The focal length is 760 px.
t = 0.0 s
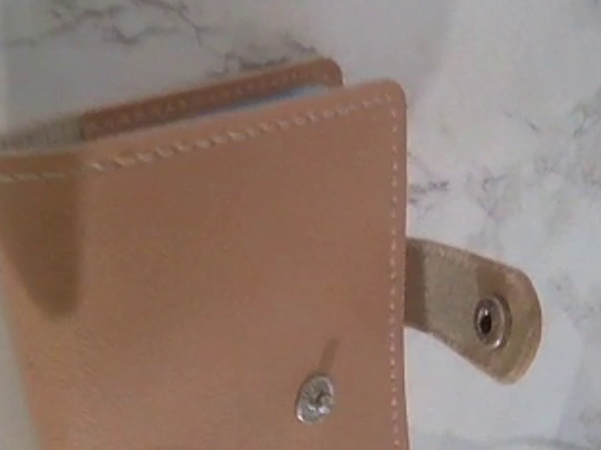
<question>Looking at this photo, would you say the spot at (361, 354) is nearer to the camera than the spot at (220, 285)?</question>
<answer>no</answer>
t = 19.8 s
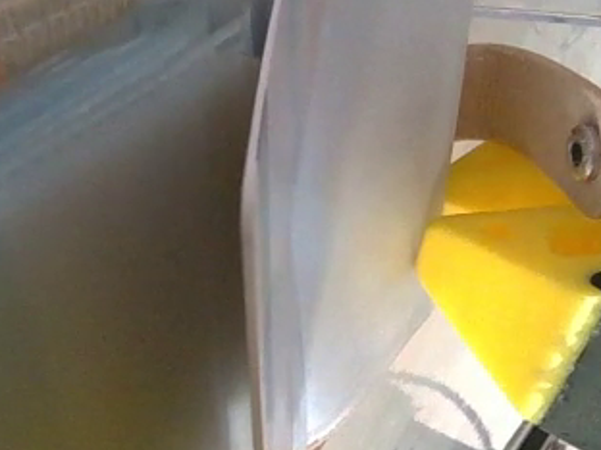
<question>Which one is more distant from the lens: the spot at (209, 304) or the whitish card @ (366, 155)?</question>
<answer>whitish card @ (366, 155)</answer>
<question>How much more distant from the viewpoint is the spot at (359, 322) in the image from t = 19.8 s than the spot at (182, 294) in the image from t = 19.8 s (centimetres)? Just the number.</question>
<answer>4.9</answer>
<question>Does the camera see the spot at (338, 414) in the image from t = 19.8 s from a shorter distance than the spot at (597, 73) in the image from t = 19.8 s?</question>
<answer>yes</answer>
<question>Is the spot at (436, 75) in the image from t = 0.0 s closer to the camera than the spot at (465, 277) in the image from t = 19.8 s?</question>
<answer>no</answer>
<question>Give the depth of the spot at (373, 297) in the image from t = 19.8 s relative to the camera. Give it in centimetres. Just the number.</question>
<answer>14.5</answer>
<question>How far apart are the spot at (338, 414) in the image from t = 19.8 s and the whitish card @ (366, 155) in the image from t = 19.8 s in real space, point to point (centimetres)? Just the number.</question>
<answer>5.6</answer>
